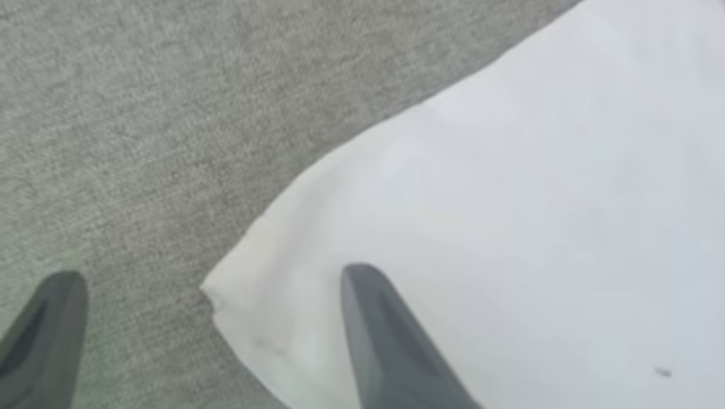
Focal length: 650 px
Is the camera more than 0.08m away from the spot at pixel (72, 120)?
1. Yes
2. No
1
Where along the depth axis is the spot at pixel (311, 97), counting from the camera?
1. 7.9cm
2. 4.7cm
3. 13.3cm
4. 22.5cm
3
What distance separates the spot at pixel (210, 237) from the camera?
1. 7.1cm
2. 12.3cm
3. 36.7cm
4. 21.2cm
2
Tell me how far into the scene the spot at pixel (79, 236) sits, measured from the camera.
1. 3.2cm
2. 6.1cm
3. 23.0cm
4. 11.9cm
4
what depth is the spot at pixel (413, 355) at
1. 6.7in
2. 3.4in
2
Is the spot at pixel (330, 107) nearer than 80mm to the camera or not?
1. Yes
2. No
2
